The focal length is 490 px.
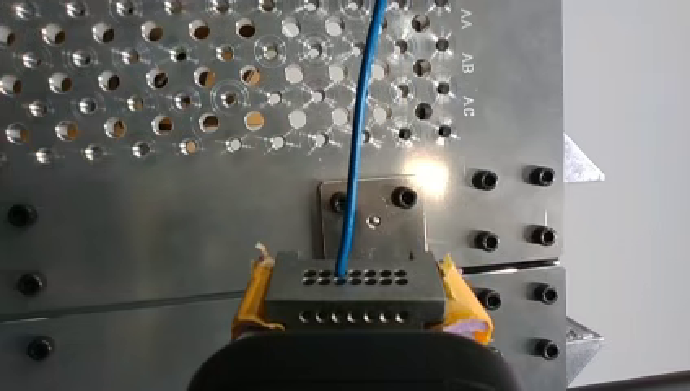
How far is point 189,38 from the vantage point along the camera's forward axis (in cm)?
21.6

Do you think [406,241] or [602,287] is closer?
[406,241]

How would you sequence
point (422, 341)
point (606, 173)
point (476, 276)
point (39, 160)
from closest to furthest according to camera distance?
point (422, 341) → point (39, 160) → point (476, 276) → point (606, 173)

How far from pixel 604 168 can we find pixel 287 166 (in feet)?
0.629

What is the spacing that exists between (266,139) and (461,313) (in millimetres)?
141

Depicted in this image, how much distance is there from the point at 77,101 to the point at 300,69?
9.7 cm

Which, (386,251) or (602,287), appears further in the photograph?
(602,287)

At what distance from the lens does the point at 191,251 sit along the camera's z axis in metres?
0.226

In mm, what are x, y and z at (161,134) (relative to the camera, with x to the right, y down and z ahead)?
(-82, -33, 219)

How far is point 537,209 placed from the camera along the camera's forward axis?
24.9 centimetres

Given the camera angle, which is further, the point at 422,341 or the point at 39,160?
the point at 39,160

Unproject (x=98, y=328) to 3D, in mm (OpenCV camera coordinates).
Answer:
(-113, 54, 224)

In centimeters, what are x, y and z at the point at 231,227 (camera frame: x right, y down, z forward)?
(-5.4, 0.8, 22.8)

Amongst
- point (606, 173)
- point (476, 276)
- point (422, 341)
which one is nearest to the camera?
point (422, 341)

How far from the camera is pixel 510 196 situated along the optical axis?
0.246 m

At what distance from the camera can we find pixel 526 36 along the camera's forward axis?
9.37 inches

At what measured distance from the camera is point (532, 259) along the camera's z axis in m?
0.252

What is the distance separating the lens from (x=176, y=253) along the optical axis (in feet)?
0.740

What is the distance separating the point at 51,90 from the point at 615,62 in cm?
29.1

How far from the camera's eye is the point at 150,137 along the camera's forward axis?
0.716ft

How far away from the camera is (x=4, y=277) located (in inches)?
8.49

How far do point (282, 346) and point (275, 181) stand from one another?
155mm

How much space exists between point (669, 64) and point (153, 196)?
0.964ft
